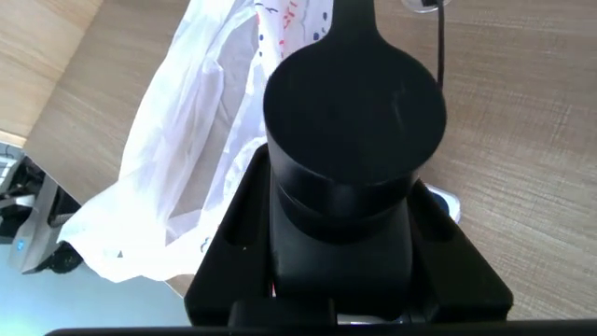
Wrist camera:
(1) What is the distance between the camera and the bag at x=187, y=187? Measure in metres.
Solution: roughly 0.369m
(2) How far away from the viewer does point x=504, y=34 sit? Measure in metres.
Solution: roughly 0.266m
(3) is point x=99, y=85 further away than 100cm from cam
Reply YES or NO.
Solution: NO
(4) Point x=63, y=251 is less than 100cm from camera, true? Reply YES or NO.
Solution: NO
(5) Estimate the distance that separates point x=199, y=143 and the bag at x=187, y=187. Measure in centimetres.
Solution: roughly 5.6cm
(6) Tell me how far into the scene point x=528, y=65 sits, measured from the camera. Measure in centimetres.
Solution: roughly 25.2cm
